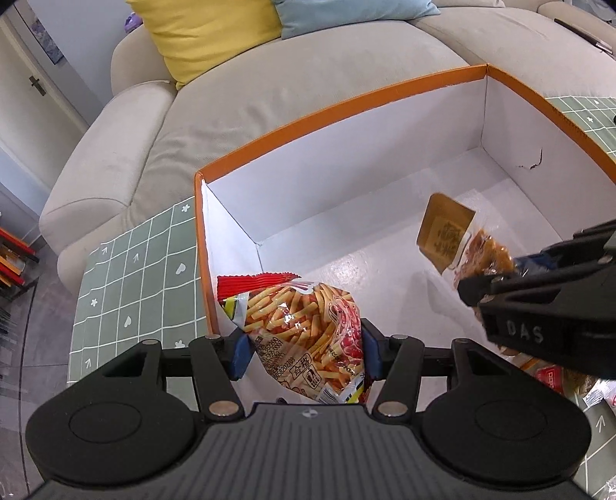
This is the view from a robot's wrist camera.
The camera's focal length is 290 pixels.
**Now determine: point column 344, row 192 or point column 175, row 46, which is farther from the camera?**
point column 175, row 46

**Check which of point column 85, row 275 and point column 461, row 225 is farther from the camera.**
point column 85, row 275

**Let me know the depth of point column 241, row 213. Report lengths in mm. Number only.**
256

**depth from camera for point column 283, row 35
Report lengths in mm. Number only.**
595

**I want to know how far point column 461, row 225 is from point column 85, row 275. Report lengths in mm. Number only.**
540

